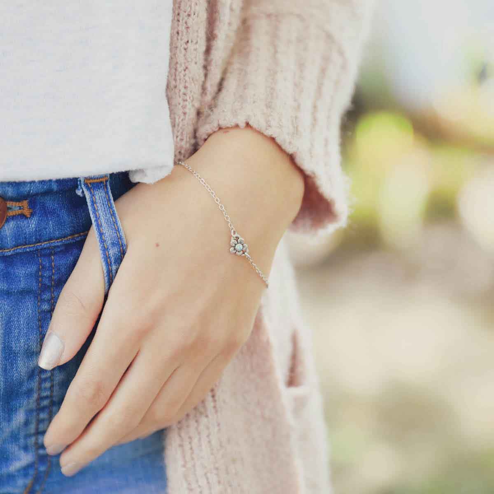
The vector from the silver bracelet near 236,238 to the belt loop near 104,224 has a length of 0.060 m.
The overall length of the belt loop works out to 0.052 m.
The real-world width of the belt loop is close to 0.012 m.
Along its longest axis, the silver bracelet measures 0.069 m.
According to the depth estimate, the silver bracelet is 0.376 m from the camera.
